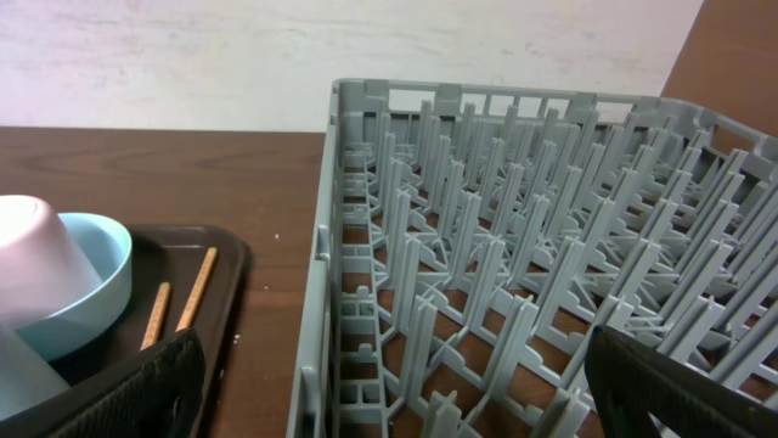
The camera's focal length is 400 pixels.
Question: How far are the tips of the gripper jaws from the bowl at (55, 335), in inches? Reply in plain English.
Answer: Distance from the fingertips to the bowl at (55, 335): 10.1 inches.

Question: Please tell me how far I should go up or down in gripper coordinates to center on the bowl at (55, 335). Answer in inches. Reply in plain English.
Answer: The up/down move of the end effector in its own frame that lines it up with the bowl at (55, 335) is 3.8 inches down.

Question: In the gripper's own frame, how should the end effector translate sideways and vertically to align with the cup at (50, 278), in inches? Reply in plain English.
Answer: Aligning the claw with the cup at (50, 278) in the tool frame takes 8.1 inches to the left and 2.5 inches down.

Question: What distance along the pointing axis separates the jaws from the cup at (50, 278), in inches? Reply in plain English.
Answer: The cup at (50, 278) lies ahead of the gripper tips, along the gripper axis, by 5.1 inches.

